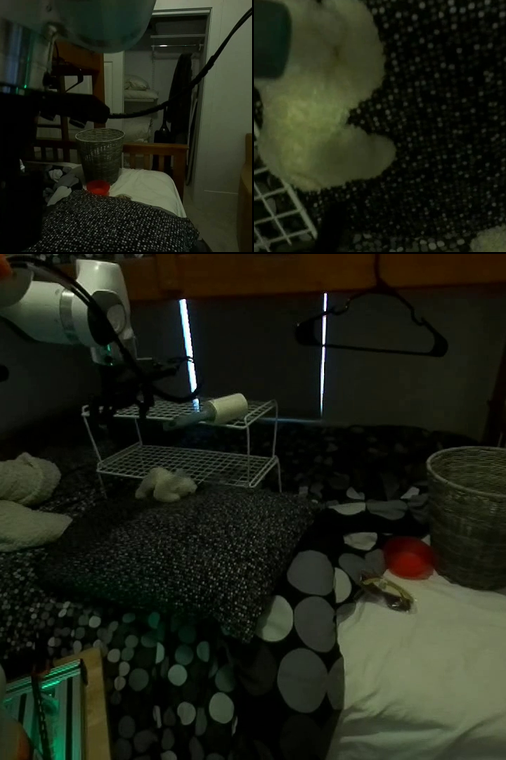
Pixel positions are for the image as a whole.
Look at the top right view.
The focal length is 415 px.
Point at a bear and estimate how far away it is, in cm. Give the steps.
Position in the image: (318, 136)
Edge pixels: (256, 89), (384, 74)
Size in pixels = √((384 − 256)² + (89 − 74)²) = 129 px
Real size ≈ 9.8 cm
Distance = focal length × real size / size in pixels = 415 × 9.8 / 129 = 31.5 cm
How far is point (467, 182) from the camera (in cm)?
40.0
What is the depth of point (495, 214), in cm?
43.6
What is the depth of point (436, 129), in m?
0.368
